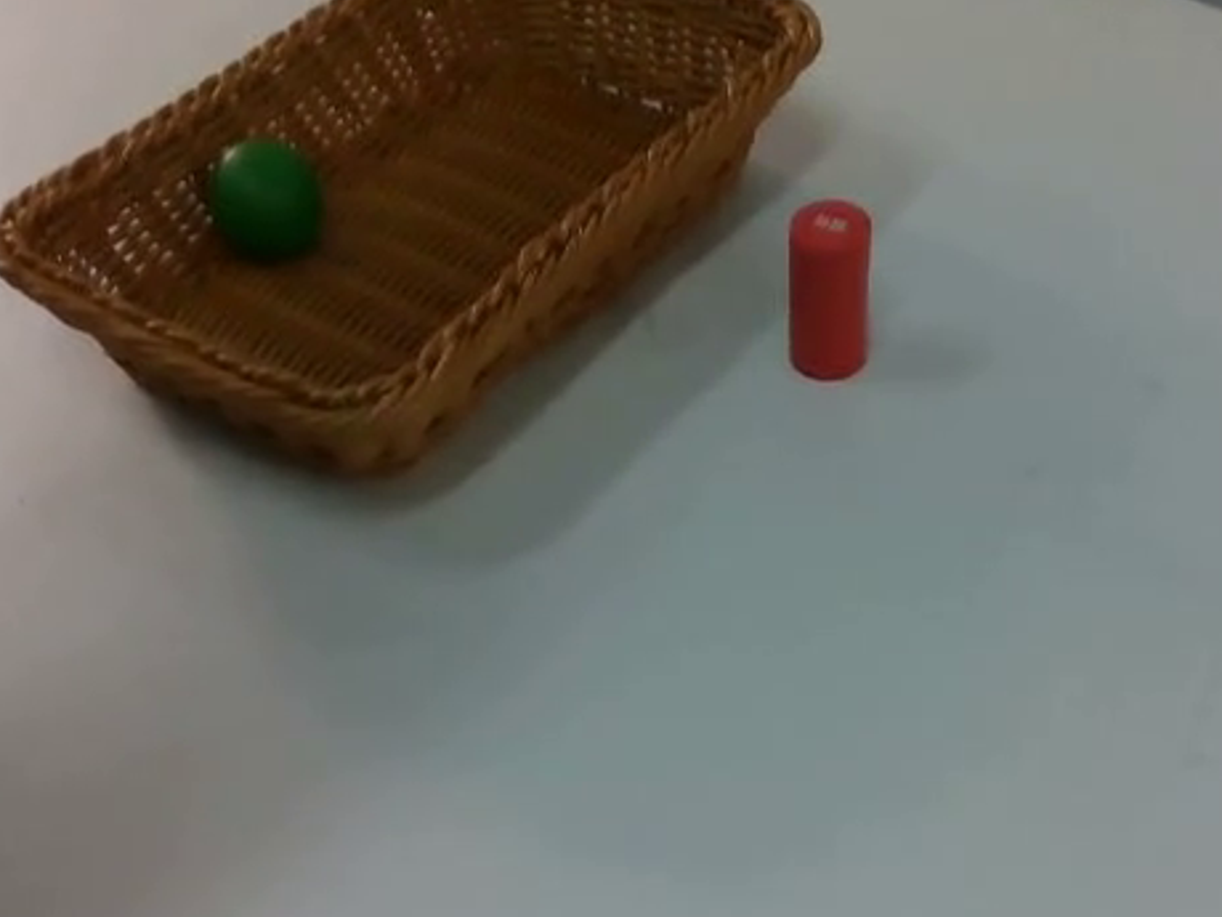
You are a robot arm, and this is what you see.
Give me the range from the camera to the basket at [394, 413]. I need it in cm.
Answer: 52.7 centimeters.
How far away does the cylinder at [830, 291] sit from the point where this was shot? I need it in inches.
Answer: 22.9 inches.
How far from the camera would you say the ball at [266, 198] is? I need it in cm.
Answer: 63.0 centimeters.
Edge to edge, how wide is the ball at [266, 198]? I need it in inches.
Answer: 1.7 inches.
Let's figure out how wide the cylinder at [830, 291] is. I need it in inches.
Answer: 1.1 inches.
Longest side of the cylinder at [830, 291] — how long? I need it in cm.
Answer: 6.7 centimeters.
